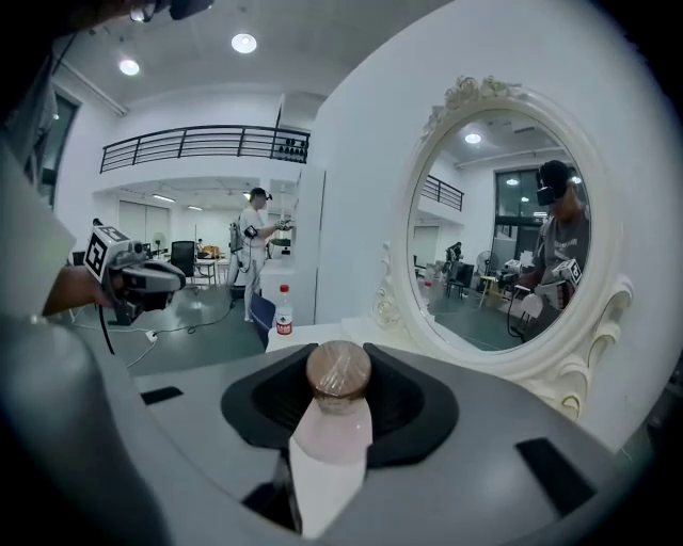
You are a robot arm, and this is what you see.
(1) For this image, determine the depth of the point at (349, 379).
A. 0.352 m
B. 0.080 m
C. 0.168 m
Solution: B
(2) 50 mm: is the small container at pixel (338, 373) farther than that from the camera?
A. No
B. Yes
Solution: B
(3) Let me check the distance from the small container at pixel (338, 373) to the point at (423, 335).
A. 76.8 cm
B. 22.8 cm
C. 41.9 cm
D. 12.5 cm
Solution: C
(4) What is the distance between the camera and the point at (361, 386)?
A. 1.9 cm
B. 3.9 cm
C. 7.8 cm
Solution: C
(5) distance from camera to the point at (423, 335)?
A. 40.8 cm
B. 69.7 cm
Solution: A
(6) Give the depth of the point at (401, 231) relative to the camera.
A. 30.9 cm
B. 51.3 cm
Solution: B
